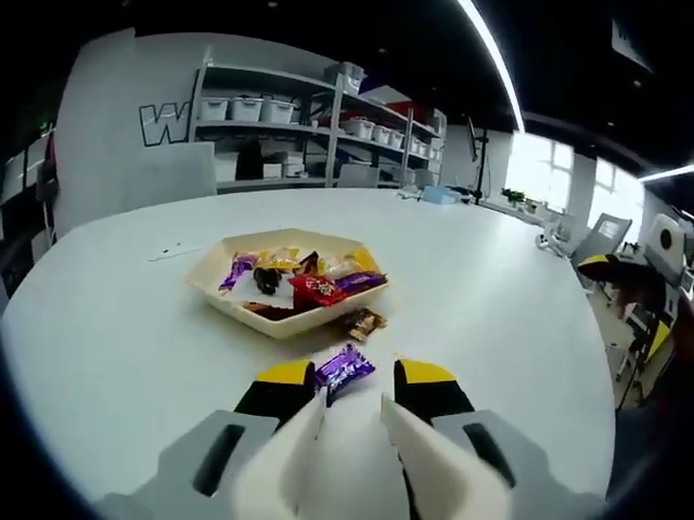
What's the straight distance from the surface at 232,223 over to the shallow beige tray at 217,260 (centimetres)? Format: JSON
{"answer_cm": 24}
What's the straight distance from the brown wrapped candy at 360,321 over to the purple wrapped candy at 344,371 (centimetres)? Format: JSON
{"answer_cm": 6}
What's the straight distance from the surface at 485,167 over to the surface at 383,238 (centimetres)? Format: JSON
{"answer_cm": 546}
